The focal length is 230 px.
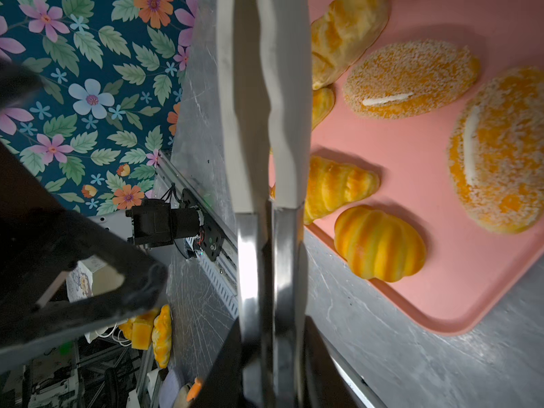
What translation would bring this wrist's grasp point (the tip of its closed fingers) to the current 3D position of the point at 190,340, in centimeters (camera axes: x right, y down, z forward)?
(-20.5, 27.7, 49.6)

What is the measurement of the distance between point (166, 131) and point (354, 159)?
24.89 inches

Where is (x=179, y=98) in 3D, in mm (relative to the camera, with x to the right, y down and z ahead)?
(-281, -303, 686)

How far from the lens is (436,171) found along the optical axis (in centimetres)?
21.9

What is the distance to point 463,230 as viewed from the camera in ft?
0.678

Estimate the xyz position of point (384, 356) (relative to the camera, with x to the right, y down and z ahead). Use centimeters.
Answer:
(12.7, 16.2, 26.4)

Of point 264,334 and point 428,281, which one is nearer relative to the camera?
point 264,334

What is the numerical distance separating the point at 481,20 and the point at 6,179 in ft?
1.102

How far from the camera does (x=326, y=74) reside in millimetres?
267

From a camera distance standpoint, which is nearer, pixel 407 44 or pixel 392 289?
pixel 407 44

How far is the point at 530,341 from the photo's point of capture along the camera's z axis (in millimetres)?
183

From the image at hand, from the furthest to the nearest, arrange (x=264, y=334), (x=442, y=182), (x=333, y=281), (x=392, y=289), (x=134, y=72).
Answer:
(x=134, y=72) → (x=333, y=281) → (x=392, y=289) → (x=442, y=182) → (x=264, y=334)

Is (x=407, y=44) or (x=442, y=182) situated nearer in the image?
(x=407, y=44)

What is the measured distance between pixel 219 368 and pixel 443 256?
233 millimetres

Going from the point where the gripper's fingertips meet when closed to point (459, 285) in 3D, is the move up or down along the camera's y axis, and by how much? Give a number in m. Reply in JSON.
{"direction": "down", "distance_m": 0.022}

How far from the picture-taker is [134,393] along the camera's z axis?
870 mm

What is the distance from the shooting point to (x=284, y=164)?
0.207ft

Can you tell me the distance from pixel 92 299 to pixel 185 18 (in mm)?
741

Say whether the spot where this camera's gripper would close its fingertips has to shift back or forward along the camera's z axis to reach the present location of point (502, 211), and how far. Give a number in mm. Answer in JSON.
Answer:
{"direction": "forward", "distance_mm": 65}

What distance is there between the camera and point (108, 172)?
26.42 inches

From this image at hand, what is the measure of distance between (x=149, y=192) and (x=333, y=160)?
2.257ft

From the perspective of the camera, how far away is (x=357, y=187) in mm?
250

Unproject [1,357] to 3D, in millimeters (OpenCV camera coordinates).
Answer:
(-89, 47, 77)

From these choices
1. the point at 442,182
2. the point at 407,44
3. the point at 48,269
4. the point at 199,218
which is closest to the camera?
the point at 48,269

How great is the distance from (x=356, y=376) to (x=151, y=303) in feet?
1.004

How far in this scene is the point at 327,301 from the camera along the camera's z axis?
1.028 feet

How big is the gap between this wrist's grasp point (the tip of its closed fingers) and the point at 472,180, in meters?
0.177
